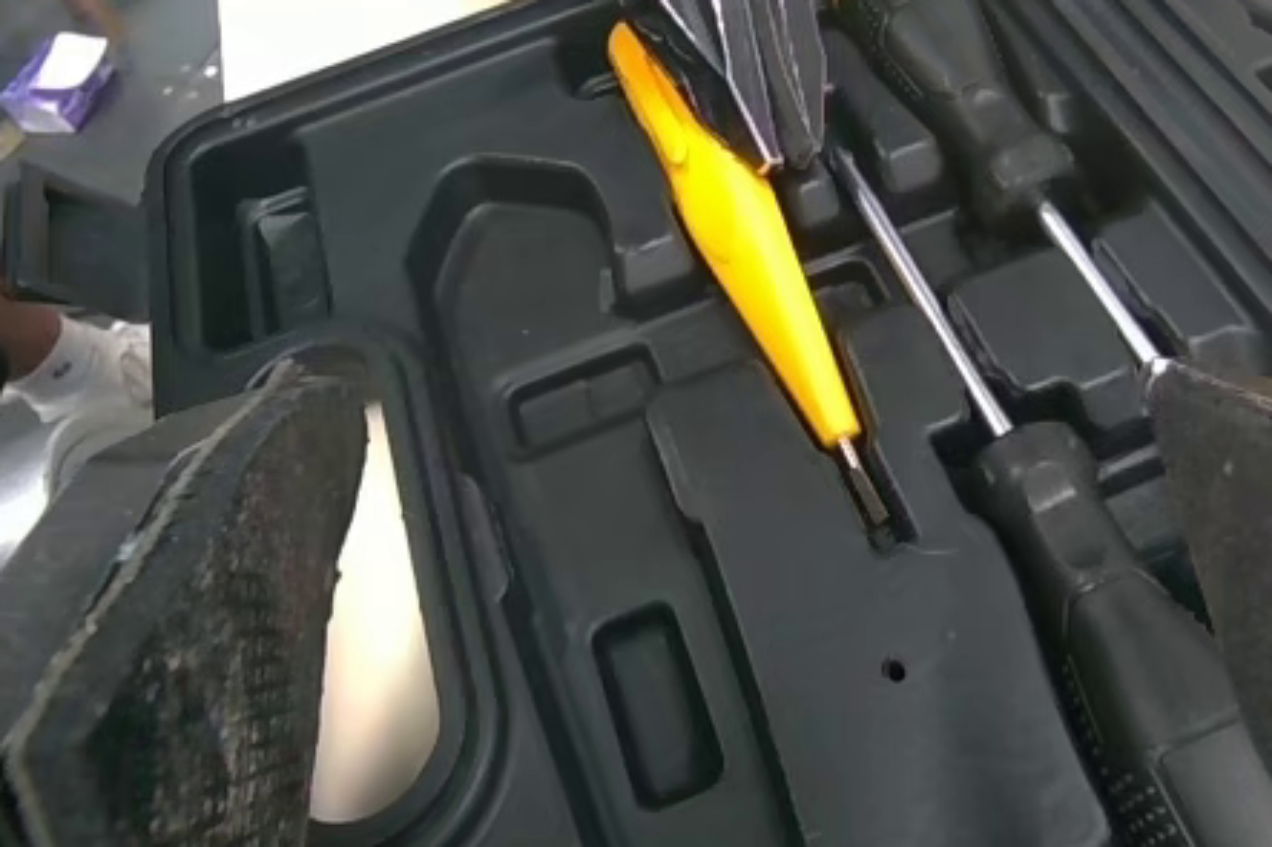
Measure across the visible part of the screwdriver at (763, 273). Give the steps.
Actual size ≈ 1.3 cm
Opposite edges: (728, 295), (793, 256)
Size in pixels = √((793 - 728)² + (295 - 256)²) = 76 px
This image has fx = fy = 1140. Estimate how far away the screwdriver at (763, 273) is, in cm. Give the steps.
Distance from the camera = focal length × actual size / size in pixels = 1140 × 1.3 / 76 = 19.5 cm
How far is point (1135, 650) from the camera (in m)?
0.15
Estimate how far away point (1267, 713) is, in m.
0.08
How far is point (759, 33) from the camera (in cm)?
20.5
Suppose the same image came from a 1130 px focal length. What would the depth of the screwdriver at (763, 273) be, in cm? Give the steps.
Distance from the camera = focal length × actual size / size in pixels = 1130 × 1.3 / 76 = 19.3 cm
